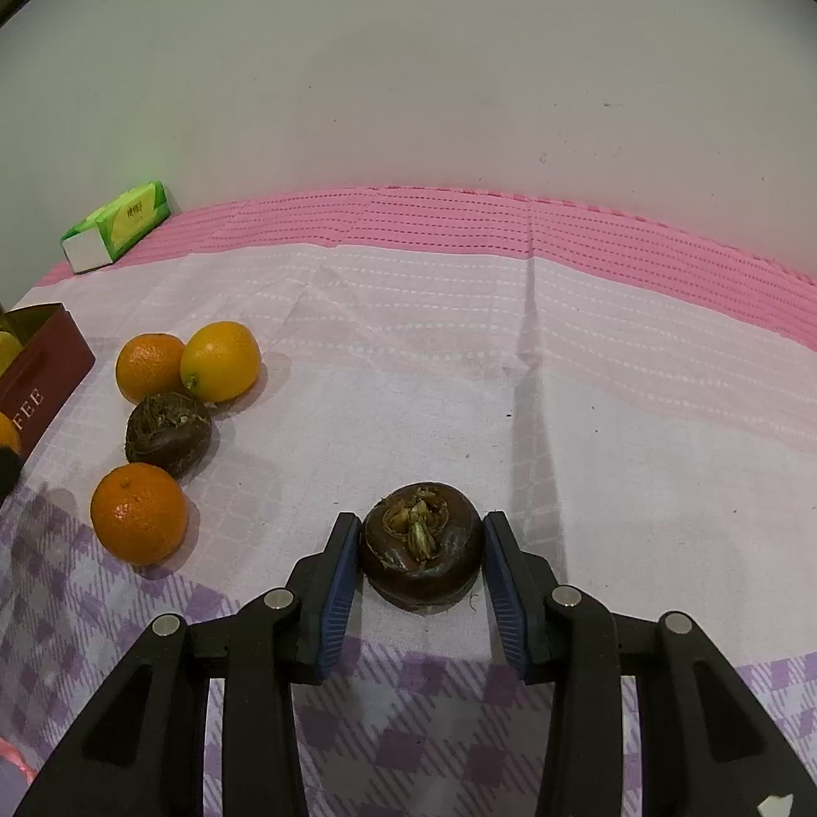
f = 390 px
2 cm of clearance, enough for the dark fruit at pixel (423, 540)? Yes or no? no
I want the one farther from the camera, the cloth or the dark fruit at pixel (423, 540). I'd go with the cloth.
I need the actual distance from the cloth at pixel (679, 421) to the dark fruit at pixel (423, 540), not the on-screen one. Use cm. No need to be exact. They're about 14 cm apart.
